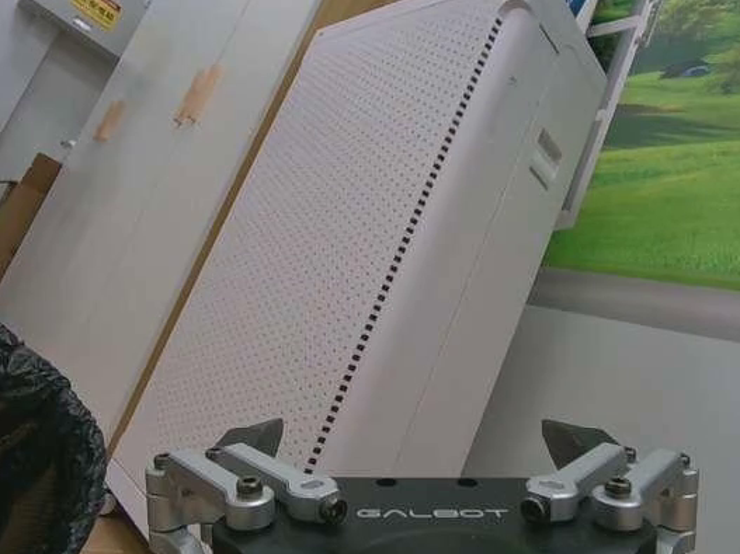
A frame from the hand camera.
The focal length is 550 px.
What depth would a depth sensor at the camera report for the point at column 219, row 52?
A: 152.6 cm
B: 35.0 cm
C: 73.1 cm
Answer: A
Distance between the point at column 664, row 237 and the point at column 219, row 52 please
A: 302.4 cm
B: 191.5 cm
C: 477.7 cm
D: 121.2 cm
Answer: D
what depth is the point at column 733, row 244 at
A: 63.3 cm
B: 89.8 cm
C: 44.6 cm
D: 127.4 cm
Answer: B
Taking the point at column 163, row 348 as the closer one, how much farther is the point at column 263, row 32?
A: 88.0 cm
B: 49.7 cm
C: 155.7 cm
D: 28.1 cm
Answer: D
